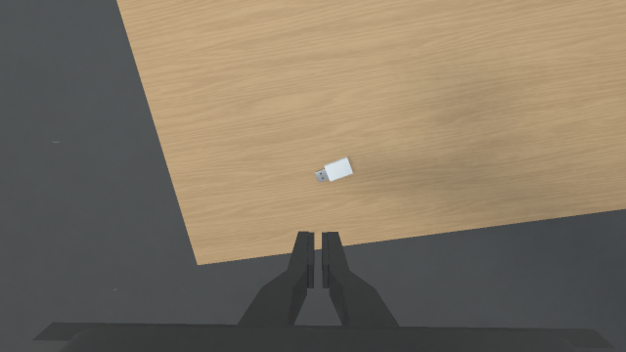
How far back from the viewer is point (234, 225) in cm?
32.9

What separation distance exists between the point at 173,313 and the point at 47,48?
33.4cm

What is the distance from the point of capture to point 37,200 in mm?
334

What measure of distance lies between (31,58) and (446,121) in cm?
43.6

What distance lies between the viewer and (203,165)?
12.28 inches

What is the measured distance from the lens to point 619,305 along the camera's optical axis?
0.337 metres

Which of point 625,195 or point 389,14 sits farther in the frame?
point 625,195

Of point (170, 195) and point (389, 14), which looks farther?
point (170, 195)

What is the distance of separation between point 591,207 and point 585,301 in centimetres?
12.3

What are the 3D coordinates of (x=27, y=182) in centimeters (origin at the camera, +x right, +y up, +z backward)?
(-33.4, -0.7, -32.9)

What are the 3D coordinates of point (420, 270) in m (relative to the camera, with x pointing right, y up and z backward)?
(0.128, -0.113, -0.336)

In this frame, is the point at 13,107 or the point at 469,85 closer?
the point at 469,85

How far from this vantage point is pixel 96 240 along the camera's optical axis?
345 millimetres

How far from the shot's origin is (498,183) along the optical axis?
0.303 meters

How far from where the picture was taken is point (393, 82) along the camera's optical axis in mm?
281

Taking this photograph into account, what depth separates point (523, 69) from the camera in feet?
0.897

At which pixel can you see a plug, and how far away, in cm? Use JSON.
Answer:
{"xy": [335, 170], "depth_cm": 29.7}

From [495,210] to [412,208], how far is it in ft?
0.298
